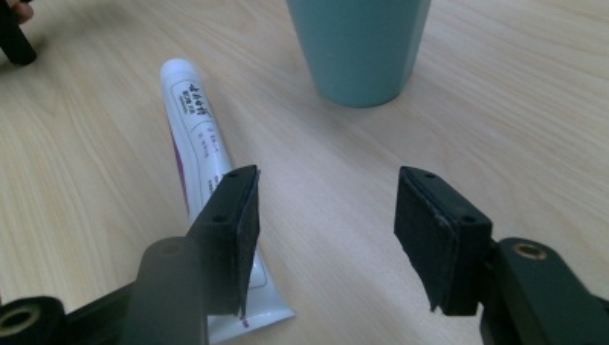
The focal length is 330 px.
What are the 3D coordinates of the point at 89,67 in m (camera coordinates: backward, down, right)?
(-0.308, -0.099, -0.204)

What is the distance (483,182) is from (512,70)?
88mm

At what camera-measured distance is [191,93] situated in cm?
21.7

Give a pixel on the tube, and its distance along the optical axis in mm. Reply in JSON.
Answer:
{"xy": [205, 179], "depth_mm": 182}

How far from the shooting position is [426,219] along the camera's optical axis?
0.266ft

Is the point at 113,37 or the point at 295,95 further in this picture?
the point at 113,37

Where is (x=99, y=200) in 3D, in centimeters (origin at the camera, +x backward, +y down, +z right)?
(-21.8, 1.9, -13.7)

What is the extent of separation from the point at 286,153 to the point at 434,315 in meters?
0.121

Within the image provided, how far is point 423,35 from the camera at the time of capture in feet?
0.809

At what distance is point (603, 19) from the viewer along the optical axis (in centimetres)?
22.5

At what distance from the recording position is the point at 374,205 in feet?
0.603

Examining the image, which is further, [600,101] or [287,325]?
[600,101]

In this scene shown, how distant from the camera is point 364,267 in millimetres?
167

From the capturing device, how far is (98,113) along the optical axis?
268 mm

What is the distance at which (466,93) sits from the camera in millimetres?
212

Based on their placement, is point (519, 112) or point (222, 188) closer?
point (222, 188)

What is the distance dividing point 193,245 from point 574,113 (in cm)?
22.2

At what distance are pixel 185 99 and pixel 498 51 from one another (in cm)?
21.3
